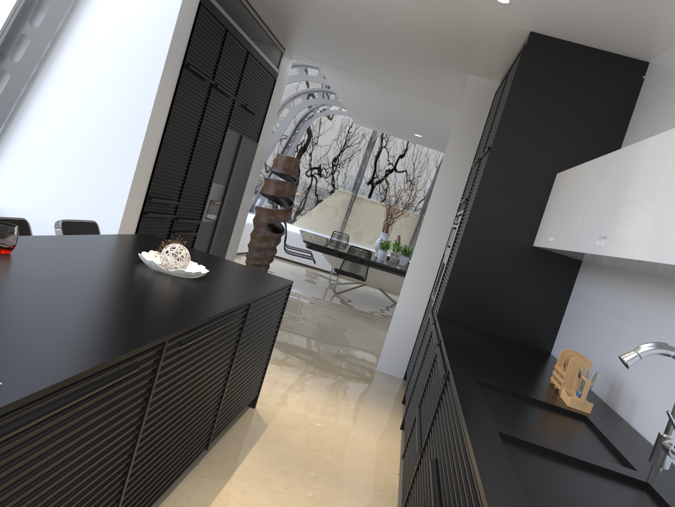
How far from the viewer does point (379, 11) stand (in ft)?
14.7

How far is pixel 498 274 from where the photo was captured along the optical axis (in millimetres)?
4046

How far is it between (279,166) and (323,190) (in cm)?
475

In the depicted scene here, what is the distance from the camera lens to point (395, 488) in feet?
10.5

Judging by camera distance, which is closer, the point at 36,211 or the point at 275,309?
the point at 275,309

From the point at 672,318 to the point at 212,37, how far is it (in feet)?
13.0

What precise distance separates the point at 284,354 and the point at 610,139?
10.2 ft

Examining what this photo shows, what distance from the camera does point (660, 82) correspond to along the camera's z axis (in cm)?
355

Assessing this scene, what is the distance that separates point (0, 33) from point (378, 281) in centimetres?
634

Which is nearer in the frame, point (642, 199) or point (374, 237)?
point (642, 199)

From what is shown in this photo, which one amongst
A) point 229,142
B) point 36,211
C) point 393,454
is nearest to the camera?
point 393,454

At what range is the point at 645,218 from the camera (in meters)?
2.18

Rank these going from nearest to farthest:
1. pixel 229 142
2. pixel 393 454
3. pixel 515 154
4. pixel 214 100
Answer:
pixel 393 454 → pixel 515 154 → pixel 214 100 → pixel 229 142

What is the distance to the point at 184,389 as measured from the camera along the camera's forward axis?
7.06ft

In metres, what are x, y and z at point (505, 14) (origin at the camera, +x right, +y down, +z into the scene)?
(1.10, -1.56, 3.82)

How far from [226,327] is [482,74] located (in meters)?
3.85

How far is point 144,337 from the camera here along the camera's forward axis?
5.59ft

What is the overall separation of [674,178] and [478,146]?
343 centimetres

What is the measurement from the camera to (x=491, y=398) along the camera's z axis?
232 cm

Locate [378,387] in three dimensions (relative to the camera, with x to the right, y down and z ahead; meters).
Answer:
(0.35, 1.15, 5.06)

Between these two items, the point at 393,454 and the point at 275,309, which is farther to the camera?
the point at 393,454

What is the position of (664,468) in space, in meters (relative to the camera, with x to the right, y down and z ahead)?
(1.01, 0.66, 1.80)

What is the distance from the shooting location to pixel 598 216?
2.76 metres
